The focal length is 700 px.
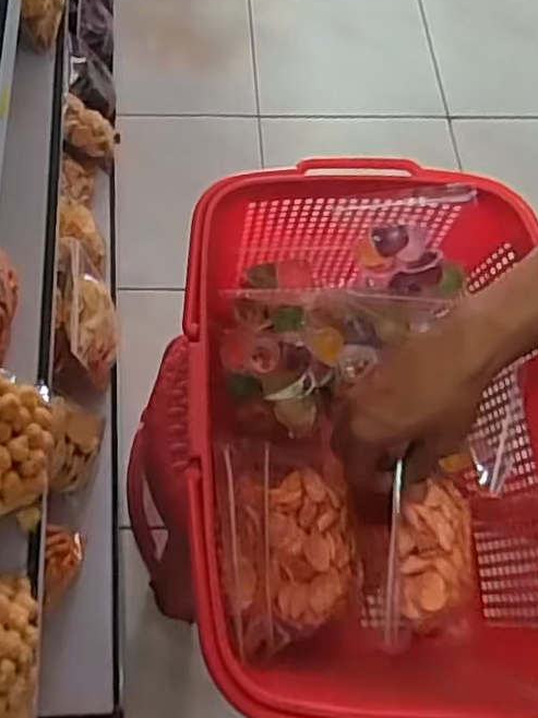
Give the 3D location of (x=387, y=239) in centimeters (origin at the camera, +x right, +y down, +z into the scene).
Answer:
(10.5, -10.9, 64.0)

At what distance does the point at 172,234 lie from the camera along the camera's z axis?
1.50 metres

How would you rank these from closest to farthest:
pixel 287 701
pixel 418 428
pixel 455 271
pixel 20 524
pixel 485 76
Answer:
pixel 287 701 < pixel 418 428 < pixel 20 524 < pixel 455 271 < pixel 485 76

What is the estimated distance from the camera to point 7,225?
0.90 meters

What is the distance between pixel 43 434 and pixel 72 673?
523mm

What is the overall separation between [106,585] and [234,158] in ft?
2.89

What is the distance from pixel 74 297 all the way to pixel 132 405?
0.41 m

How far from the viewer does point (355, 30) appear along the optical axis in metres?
1.78

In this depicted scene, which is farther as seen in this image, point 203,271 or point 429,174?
point 429,174

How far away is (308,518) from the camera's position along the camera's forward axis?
2.098ft

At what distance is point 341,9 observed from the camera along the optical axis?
172.3 centimetres

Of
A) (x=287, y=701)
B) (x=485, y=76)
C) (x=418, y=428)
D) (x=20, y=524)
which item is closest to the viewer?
(x=287, y=701)

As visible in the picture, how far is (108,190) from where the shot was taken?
123.8 centimetres

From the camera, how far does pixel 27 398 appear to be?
0.60m

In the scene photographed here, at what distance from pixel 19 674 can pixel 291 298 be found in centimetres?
38.2

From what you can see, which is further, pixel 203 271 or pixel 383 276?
pixel 383 276

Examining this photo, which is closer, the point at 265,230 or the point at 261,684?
the point at 261,684

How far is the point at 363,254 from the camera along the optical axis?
68.6cm

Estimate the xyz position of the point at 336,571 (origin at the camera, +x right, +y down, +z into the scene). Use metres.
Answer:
(0.051, 0.168, 0.644)

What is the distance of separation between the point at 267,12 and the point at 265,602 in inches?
59.31

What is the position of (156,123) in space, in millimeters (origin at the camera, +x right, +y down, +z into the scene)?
(-234, -497, 1415)

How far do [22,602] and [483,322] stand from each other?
0.41 meters

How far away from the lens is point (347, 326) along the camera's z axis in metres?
0.72
